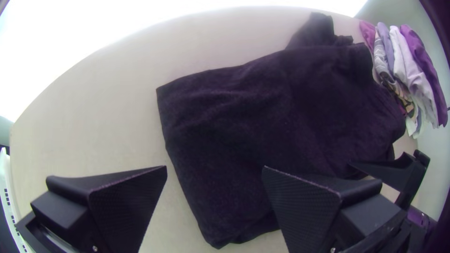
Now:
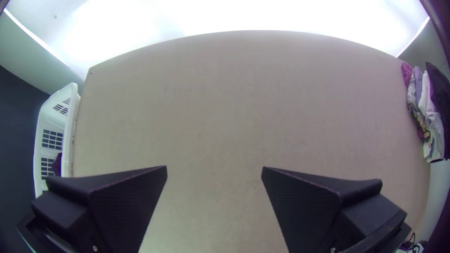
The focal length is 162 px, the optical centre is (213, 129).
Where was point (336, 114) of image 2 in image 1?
hidden
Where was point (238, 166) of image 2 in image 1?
hidden
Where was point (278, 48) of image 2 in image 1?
[133, 58]
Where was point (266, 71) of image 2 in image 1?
[111, 102]
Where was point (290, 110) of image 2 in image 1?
[143, 156]
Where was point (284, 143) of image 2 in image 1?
hidden
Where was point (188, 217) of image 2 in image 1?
out of view
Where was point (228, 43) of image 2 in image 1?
[81, 76]
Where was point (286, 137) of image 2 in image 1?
hidden
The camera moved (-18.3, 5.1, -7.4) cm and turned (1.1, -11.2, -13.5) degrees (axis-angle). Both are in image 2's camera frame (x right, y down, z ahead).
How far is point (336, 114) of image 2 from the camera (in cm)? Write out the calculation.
In image 1: hidden, so can't triangulate
Estimated depth ≈ 24.0 cm
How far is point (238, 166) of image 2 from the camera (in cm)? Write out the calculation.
In image 1: hidden, so can't triangulate
Estimated depth ≈ 24.5 cm
